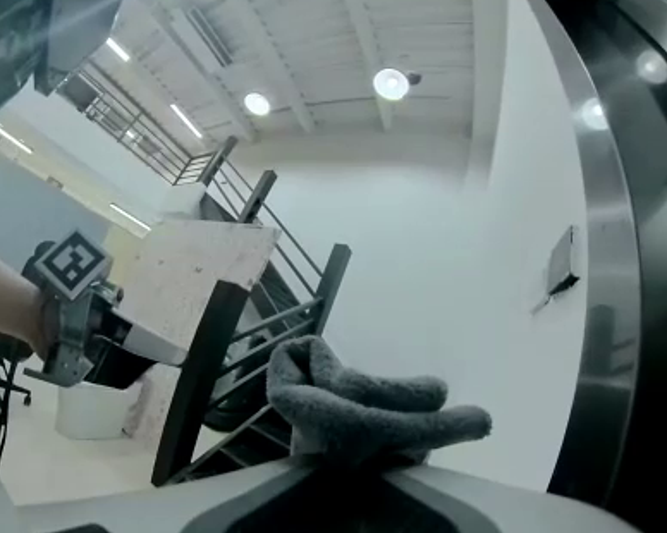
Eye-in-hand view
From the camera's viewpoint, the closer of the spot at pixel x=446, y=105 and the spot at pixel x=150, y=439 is the spot at pixel x=150, y=439.
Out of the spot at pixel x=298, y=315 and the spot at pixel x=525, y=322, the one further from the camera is the spot at pixel x=298, y=315.
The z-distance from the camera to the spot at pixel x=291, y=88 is 4.63 meters.
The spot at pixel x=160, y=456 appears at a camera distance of 1.06 meters.
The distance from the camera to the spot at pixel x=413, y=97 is 4.15 meters.
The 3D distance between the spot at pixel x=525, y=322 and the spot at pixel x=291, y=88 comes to 5.63 meters.
